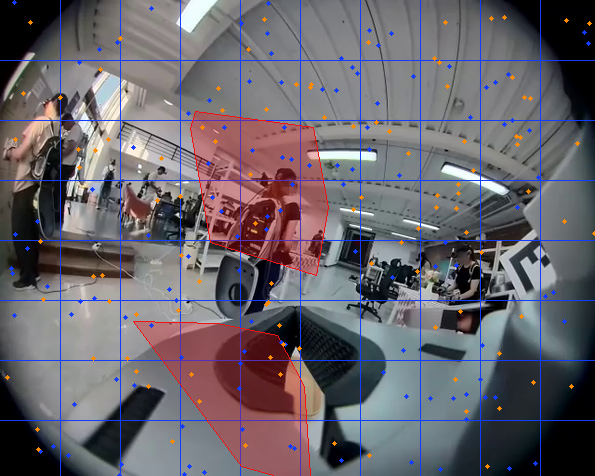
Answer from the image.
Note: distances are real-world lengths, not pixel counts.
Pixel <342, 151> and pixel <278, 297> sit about 2.5 m from each other.
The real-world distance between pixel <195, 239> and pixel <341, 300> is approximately 3.1 m.
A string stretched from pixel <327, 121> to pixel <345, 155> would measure 0.6 m.
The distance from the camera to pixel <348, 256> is 5.3 m.
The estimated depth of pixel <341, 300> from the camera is 2.7 m.
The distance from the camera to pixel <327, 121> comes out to 1.7 m.
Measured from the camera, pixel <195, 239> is 2.2 m away.
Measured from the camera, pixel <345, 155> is 1.9 m away.
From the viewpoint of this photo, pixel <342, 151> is 1.9 m away.
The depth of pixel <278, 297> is 2.2 m.
